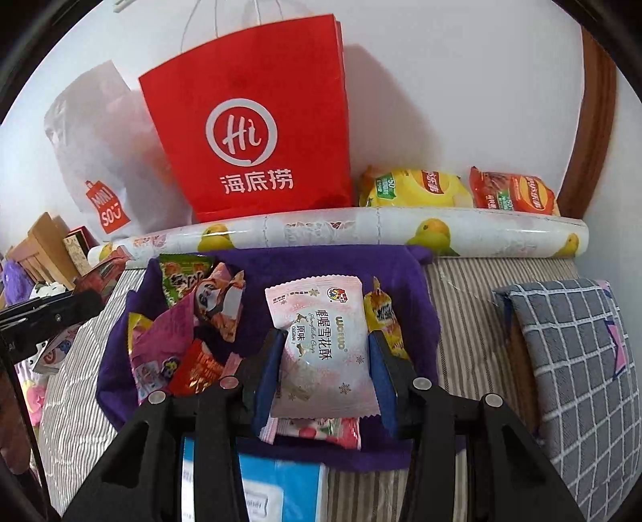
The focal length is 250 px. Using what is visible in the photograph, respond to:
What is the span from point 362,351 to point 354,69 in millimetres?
344

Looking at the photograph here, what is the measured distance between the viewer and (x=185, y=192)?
0.287 meters

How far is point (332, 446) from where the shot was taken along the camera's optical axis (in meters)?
0.150

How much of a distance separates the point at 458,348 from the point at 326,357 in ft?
0.564

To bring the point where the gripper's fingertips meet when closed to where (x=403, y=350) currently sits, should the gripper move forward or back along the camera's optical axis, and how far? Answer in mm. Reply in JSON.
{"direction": "forward", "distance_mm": 60}

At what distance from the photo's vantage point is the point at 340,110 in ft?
0.669

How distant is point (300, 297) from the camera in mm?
122

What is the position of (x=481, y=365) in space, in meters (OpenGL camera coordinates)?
(0.151, -0.089, -0.194)

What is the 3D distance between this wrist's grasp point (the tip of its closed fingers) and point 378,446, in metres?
0.094

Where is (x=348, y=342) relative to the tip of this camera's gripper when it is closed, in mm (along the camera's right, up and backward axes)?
(9, 5, 20)

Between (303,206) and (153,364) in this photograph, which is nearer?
(153,364)

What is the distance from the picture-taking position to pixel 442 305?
9.61 inches

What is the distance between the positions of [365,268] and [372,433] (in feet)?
0.532

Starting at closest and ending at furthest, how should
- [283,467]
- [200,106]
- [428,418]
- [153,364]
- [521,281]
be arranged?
[428,418] → [283,467] → [153,364] → [200,106] → [521,281]

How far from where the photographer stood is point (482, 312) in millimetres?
230

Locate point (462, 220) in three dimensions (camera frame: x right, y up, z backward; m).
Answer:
(0.151, 0.058, -0.240)

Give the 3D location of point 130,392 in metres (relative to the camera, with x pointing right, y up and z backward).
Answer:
(-0.208, -0.127, -0.178)

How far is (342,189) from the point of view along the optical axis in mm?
278

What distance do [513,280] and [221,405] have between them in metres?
0.331

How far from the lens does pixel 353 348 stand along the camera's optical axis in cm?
10.9

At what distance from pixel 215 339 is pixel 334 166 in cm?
21.8

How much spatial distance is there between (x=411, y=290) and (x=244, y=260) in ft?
0.605

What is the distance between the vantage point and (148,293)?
25.4 centimetres

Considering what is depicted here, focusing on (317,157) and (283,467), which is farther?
(317,157)

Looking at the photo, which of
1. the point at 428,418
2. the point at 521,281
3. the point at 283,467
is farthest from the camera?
the point at 521,281

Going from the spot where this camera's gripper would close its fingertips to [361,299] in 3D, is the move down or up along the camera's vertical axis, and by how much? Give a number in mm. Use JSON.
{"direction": "up", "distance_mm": 23}

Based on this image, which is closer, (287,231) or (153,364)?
(153,364)
